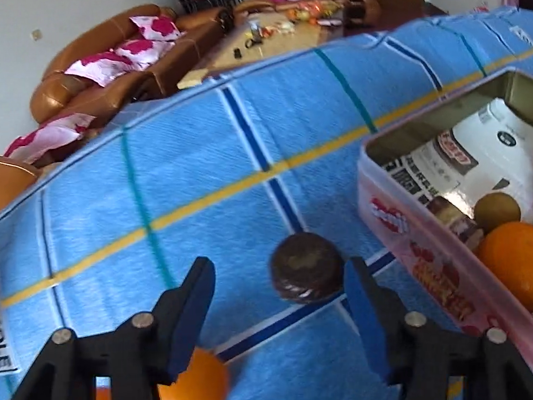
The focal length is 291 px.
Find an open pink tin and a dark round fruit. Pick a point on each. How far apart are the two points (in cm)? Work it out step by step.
Open pink tin: at (417, 241), depth ≈ 11.8 cm
Dark round fruit: at (307, 267), depth ≈ 13.1 cm
Difference in the image plane ≈ 5.1 cm
Depth difference = 13.1 - 11.8 = 1.3 cm
Total distance = √(difference in the image plane² + depth difference²) = √(5.1² + 1.3²) = 5.3 cm
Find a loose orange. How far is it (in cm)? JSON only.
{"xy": [197, 388], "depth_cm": 9.5}
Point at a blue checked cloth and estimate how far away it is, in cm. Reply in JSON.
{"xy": [202, 169], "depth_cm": 17.0}
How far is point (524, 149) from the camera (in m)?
0.17
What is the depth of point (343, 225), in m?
0.16
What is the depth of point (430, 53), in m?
0.21
